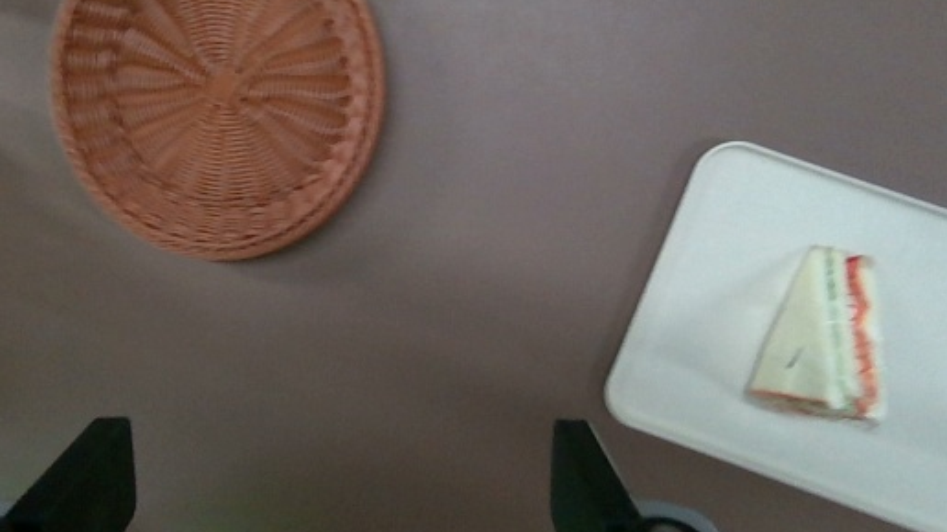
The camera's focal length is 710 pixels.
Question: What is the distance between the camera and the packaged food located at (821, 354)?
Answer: 53 cm

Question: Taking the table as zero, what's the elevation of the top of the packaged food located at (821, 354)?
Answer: 10 cm

